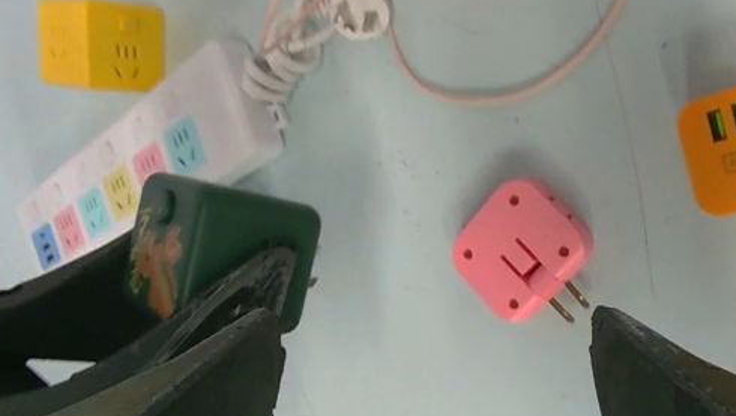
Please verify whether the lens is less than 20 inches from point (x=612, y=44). yep
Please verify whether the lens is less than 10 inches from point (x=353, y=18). nope
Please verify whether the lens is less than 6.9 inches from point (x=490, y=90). nope
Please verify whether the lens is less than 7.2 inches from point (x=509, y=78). nope
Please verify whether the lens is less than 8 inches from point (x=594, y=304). nope
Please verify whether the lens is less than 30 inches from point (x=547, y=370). yep
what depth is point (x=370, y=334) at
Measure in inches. about 16.0 inches
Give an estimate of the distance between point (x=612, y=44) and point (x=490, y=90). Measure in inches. about 2.6 inches
